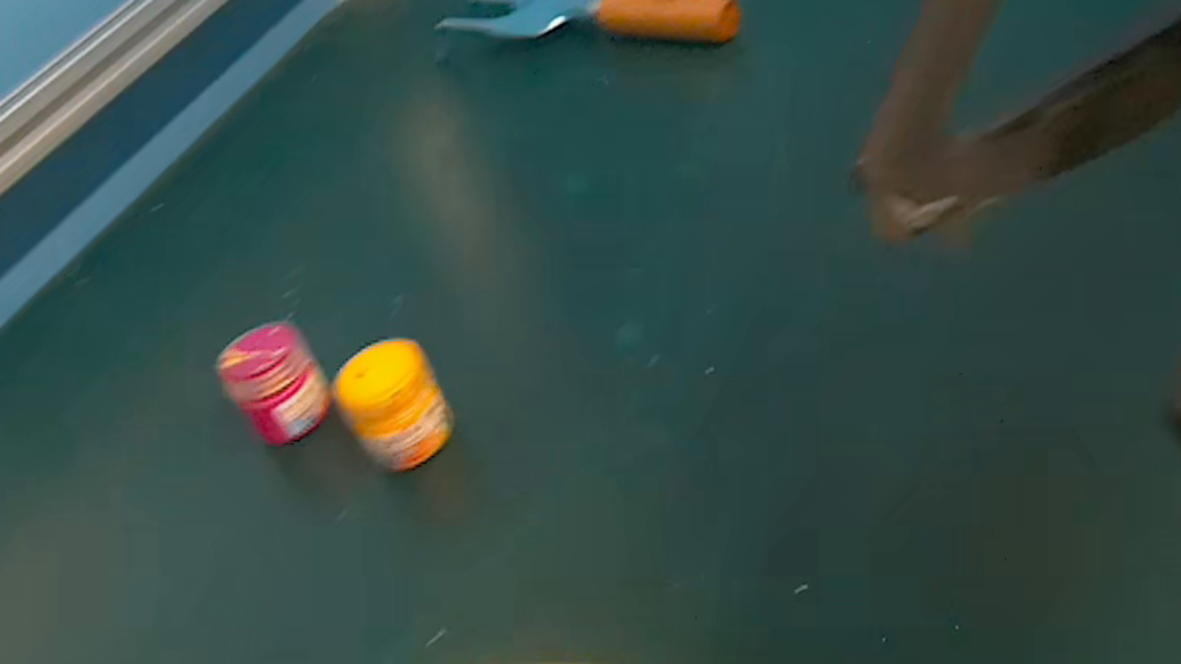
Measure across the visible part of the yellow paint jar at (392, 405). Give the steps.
True size: about 4.3 cm
Opposite edges: (364, 348), (422, 463)
Size in pixels = sqrt((422 - 364)^2 + (463 - 348)^2) = 129 px
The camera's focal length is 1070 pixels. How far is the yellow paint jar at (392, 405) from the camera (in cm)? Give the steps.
Distance from the camera = focal length * true size / size in pixels = 1070 * 4.3 / 129 = 35.7 cm
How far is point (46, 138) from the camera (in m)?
0.549
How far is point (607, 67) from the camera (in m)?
0.559
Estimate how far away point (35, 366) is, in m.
0.517
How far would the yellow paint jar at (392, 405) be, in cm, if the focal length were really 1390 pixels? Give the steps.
Distance from the camera = focal length * true size / size in pixels = 1390 * 4.3 / 129 = 46.3 cm
